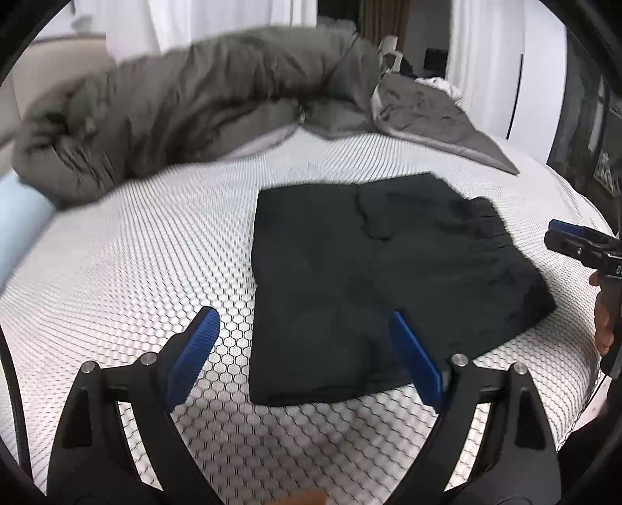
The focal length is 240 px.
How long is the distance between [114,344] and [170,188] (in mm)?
320

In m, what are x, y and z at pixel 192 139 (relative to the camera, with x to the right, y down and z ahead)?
(-0.239, -0.233, 0.430)

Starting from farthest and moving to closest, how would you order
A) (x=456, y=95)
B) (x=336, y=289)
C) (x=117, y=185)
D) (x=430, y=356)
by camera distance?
(x=456, y=95) > (x=117, y=185) > (x=336, y=289) > (x=430, y=356)

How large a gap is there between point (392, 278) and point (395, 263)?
1.9cm

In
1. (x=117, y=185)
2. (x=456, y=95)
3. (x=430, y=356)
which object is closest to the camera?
(x=430, y=356)

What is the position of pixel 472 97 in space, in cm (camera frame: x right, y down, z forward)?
(149.0, -134.4, 140.0)

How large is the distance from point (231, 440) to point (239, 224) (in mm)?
257

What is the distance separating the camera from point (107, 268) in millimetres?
248

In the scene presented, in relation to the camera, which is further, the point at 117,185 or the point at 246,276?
the point at 117,185

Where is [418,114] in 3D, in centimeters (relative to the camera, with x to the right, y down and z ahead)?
(38.4, -45.5, 65.0)

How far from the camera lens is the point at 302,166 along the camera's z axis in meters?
0.451

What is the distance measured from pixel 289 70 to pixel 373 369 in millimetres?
715

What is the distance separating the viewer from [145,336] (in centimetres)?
18.6

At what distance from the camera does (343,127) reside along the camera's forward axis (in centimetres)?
57.1

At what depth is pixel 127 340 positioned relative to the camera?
18.0cm

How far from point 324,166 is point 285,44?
1.484ft

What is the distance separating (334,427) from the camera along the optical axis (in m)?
0.141

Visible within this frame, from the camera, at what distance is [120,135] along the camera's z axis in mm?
322

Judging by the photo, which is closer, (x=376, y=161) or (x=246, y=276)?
(x=246, y=276)

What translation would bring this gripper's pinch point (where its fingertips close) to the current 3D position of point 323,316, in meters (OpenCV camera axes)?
(0.015, 0.021, 0.060)

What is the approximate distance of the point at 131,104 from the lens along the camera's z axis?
0.306 meters

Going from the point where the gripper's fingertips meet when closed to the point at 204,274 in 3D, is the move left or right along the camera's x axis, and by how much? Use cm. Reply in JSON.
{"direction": "left", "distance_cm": 11.0}

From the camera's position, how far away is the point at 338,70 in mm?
577

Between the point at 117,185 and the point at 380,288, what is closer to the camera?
the point at 380,288

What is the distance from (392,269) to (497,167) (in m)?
0.610

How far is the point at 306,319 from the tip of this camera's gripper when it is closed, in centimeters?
6.2

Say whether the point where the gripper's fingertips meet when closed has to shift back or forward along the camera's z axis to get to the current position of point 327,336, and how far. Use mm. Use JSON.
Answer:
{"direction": "forward", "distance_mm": 47}
